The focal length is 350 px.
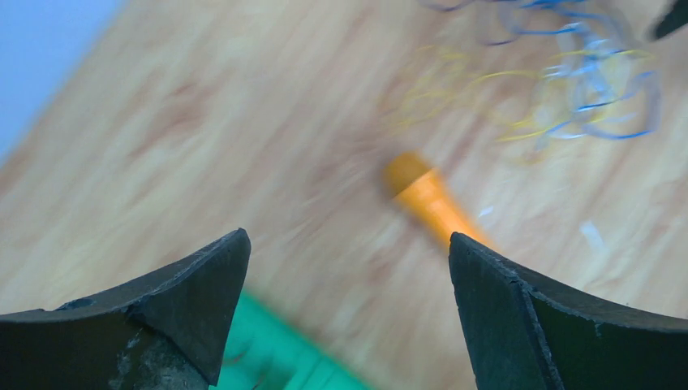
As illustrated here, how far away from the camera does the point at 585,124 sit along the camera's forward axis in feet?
1.198

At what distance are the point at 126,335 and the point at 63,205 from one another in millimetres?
428

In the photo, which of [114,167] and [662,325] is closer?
[662,325]

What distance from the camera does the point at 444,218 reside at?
32.5cm

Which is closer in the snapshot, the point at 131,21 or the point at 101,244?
the point at 101,244

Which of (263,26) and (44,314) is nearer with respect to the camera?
(44,314)

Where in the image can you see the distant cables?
(584,82)

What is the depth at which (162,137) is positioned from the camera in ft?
1.294

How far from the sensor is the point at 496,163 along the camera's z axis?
36.6cm

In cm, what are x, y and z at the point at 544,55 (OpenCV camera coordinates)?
(21.2, -15.5, 37.8)

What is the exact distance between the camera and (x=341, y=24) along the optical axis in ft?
1.307

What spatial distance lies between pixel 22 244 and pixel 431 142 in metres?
0.467

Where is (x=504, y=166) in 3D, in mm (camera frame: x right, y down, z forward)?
(160, -33, 365)

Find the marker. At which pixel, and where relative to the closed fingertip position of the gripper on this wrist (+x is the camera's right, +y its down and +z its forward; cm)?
[427, 200], offset (7.2, -1.6, 17.4)

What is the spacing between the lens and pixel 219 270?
11.6 cm

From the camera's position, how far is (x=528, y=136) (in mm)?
367

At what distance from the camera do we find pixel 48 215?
1.282ft

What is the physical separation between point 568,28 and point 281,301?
42.7cm

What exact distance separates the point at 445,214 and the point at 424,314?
0.104 meters
